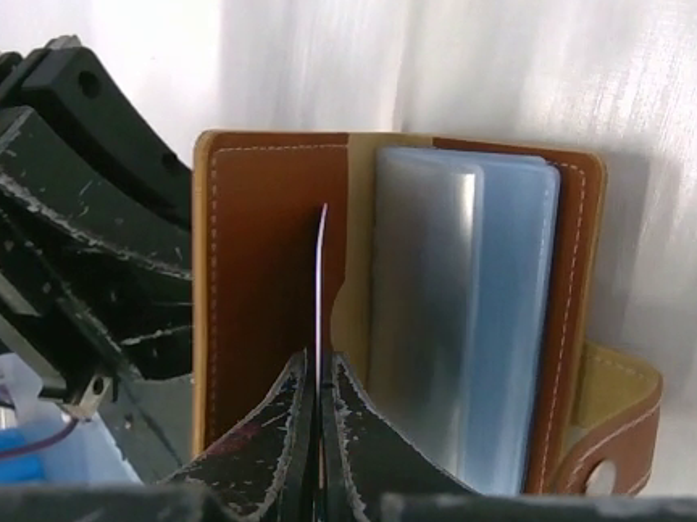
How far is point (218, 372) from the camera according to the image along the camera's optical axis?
0.434 ft

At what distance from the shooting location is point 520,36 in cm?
15.5

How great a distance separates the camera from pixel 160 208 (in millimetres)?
185

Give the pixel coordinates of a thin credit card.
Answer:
[318, 306]

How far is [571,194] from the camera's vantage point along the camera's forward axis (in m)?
0.134

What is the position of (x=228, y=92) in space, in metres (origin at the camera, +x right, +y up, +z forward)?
(-0.051, 0.071, 0.269)

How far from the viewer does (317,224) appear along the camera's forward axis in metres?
0.149

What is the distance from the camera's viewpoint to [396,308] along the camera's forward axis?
0.161 meters

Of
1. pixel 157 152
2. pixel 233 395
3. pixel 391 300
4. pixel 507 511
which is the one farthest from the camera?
pixel 157 152

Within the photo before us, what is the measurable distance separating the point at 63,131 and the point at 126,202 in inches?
1.00

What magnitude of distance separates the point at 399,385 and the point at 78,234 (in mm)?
92

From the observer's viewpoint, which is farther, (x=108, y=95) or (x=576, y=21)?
(x=108, y=95)

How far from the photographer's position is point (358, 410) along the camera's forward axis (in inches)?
4.08

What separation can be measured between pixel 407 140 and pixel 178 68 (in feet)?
0.577

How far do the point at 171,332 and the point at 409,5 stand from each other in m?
0.123

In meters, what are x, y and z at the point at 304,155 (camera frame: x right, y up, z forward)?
(-0.010, 0.024, 0.143)

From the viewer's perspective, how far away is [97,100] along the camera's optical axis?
6.92 inches

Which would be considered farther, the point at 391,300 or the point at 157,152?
the point at 157,152
